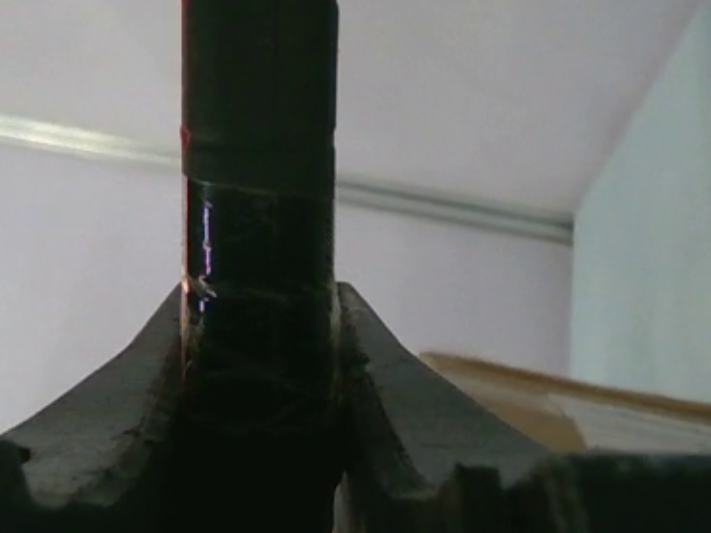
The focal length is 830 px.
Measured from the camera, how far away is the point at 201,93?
0.301 ft

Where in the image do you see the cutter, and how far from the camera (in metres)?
(257, 31), 0.090 metres

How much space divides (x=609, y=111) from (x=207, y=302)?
0.851 metres

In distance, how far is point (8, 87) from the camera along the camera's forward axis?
0.989 meters

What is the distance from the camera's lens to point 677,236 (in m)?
0.674

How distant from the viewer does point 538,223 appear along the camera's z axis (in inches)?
42.26

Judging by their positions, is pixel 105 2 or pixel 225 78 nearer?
pixel 225 78

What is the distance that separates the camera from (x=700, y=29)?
0.695 metres

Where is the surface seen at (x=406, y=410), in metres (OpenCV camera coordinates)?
(0.005, 0.015, 0.092)

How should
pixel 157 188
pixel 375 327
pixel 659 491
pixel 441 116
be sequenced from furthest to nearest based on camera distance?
pixel 157 188
pixel 441 116
pixel 375 327
pixel 659 491

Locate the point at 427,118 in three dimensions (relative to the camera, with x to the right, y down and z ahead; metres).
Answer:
(0.078, -0.166, 0.935)

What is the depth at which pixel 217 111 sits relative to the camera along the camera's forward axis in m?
0.091

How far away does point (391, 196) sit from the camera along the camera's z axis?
1067mm

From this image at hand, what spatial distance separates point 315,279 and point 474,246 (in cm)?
99.4

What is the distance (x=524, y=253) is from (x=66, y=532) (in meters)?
1.051

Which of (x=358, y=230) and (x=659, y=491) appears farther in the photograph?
(x=358, y=230)

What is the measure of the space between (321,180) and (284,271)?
0.037 feet

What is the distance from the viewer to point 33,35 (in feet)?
2.929
